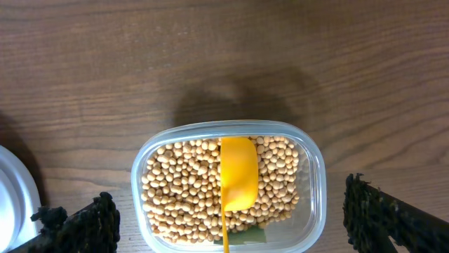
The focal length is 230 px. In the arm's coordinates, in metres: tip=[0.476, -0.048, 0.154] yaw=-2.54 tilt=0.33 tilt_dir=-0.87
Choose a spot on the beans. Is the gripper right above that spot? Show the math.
Beans: at (183, 190)
Spot straight below the gripper: (227, 154)
Error right in the picture ~ -0.038 m
Error up in the picture ~ -0.033 m
Picture right, in the arm's axes = (cos(yaw), sin(yaw)) = (cos(-2.54), sin(-2.54)) = (-0.824, -0.566)
Picture up, in the arm's axes = (-sin(yaw), cos(yaw)) = (0.566, -0.824)
Move = error right * picture right + error up * picture up = -0.038 * (-0.824, -0.566) + (-0.033) * (0.566, -0.824) = (0.013, 0.049) m
Goal = tip + move = (0.476, -0.048) + (0.013, 0.049) = (0.489, 0.001) m
Distance to move = sqrt(0.013**2 + 0.049**2) = 0.051 m
Lined up (within 0.02 m)? 0.051 >= 0.02, so no
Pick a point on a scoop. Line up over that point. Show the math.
Scoop: at (238, 172)
Spot straight below the gripper: (227, 154)
Error right in the picture ~ 0.010 m
Error up in the picture ~ -0.015 m
Picture right, in the arm's axes = (cos(yaw), sin(yaw)) = (cos(-2.54), sin(-2.54)) = (-0.824, -0.566)
Picture up, in the arm's axes = (-sin(yaw), cos(yaw)) = (0.566, -0.824)
Move = error right * picture right + error up * picture up = 0.010 * (-0.824, -0.566) + (-0.015) * (0.566, -0.824) = (-0.017, 0.007) m
Goal = tip + move = (0.476, -0.048) + (-0.017, 0.007) = (0.459, -0.041) m
Distance to move = sqrt((-0.017)**2 + 0.007**2) = 0.018 m
Lined up before moving (within 0.02 m)? 0.018 < 0.02, so yes
